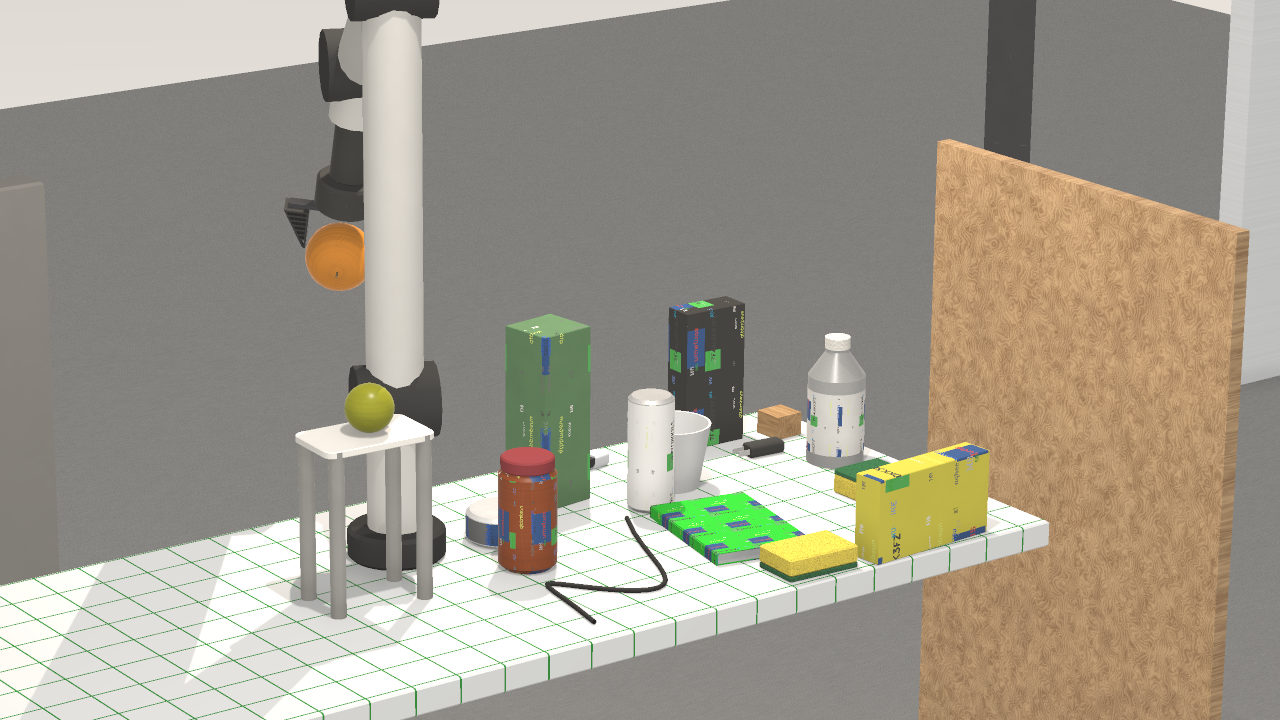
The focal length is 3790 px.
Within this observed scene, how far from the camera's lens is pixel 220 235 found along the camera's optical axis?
7.751 meters

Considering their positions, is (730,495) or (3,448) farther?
(3,448)

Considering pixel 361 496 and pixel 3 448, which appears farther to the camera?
pixel 361 496

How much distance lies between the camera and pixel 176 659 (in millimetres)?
3853

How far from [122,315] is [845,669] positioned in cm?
217.6

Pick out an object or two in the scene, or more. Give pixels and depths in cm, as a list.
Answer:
- book (723, 526): 420.5 cm
- box (709, 363): 447.9 cm

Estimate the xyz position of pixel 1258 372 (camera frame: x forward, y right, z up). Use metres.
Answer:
(6.858, 1.120, -0.023)

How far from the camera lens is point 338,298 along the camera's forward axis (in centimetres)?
732.6

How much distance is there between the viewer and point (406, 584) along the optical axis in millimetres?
4063

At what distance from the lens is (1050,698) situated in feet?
15.531

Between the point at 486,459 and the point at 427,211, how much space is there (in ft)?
5.276

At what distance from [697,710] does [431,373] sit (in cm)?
142.5

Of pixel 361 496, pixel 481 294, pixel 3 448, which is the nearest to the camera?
pixel 3 448

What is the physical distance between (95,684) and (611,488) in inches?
31.13

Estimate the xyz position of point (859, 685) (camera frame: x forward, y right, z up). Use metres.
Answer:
(5.475, 0.317, -0.470)

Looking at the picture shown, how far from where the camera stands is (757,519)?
422.7 cm

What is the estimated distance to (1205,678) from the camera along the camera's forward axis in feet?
14.756

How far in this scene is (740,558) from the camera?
13.575 ft
